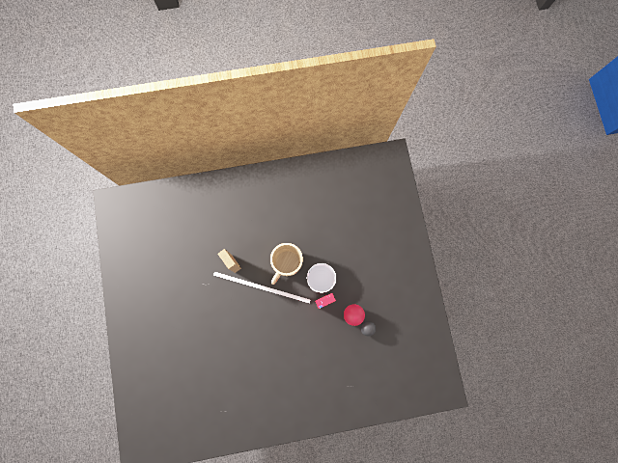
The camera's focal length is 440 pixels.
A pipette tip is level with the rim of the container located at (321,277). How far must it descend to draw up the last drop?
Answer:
4.0cm
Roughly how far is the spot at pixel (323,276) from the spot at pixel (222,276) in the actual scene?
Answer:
27.7cm
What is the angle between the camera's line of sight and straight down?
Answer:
10°
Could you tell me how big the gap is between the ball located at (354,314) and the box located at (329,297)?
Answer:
3.6cm
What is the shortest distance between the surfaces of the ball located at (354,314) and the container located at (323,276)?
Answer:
6.4cm
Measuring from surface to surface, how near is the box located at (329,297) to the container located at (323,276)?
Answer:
1.0cm
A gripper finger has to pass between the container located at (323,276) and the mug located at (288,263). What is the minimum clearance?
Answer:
2.3cm
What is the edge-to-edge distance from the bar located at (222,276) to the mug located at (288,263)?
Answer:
2.6cm
